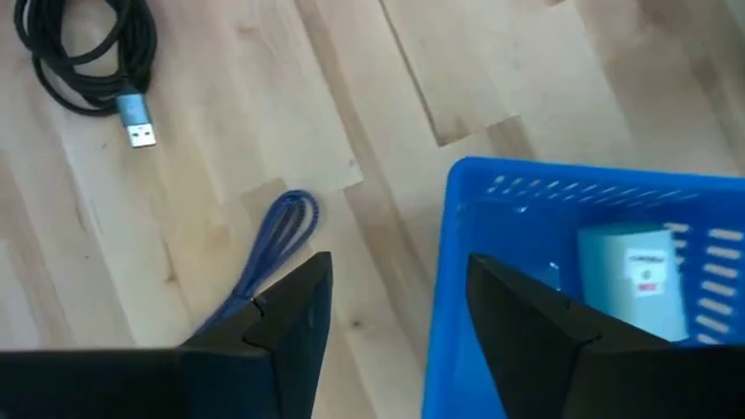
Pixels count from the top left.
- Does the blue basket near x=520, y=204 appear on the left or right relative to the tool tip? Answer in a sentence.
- Relative to my fingers, the blue basket near x=520, y=204 is on my right.
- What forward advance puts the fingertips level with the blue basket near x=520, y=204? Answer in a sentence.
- The blue basket near x=520, y=204 lies ahead of the gripper tips, along the gripper axis, by 8.2 centimeters.
